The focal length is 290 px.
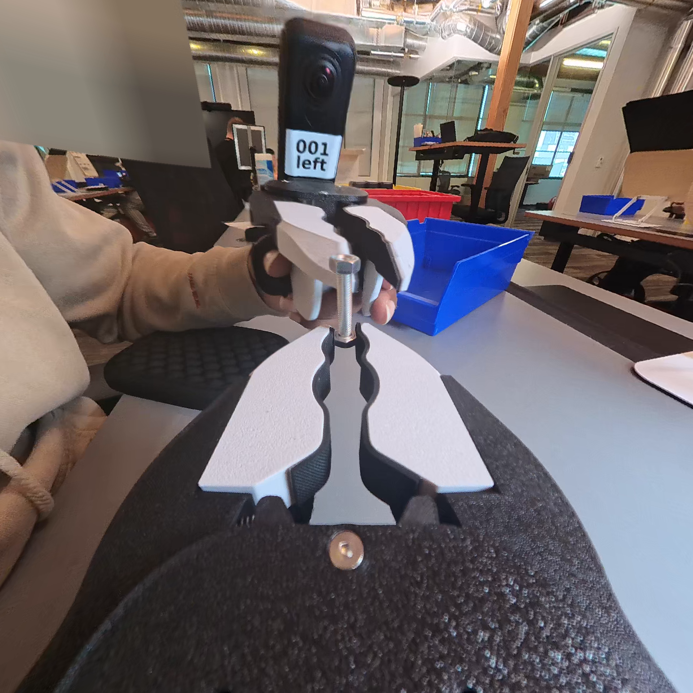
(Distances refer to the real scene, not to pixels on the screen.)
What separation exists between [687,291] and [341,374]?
1.772 metres

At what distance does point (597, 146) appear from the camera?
392.0 centimetres

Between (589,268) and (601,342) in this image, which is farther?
(589,268)

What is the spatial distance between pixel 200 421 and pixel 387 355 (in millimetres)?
63

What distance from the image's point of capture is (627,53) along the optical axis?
11.273 feet

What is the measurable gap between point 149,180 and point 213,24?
17.882 feet

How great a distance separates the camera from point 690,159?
1.328 meters

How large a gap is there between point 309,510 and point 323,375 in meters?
0.131

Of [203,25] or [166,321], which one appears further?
[203,25]

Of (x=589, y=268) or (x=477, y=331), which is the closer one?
(x=477, y=331)

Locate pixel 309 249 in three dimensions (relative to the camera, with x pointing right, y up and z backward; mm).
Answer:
(-16, 43, -128)

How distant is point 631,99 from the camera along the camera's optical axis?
373.9 centimetres

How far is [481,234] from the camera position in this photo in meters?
0.549

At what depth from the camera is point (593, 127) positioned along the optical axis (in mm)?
3803

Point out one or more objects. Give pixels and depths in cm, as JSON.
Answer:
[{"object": "small nut", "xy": [345, 339], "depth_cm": 12.2}, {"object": "steel bolt", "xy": [345, 296], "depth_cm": 11.1}, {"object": "grey bench", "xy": [525, 393], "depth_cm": 29.0}]

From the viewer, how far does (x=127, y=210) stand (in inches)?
142.18

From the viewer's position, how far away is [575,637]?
4.1 cm

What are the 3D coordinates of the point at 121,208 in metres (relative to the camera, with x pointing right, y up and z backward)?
(-2.808, 1.715, -3.622)
